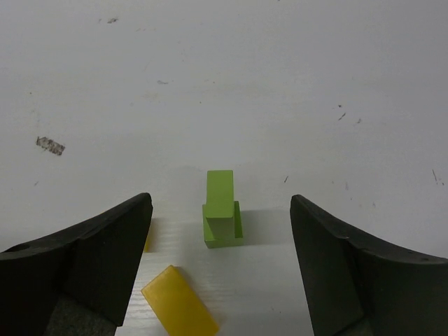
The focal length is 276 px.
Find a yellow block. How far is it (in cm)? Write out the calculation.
Pixel: (180, 302)
Edges: (161, 322), (198, 296)
Size in the image = √((198 − 161)² + (322 − 296)²) = 45 px
True size ≈ 2.7 cm
Distance from the camera = focal length × true size / size in the image = 276 × 2.7 / 45 = 16.6 cm
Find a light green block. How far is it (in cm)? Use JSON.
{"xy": [220, 195], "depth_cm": 13.4}
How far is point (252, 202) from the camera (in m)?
0.209
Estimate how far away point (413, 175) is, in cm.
21.3
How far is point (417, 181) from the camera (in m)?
0.211
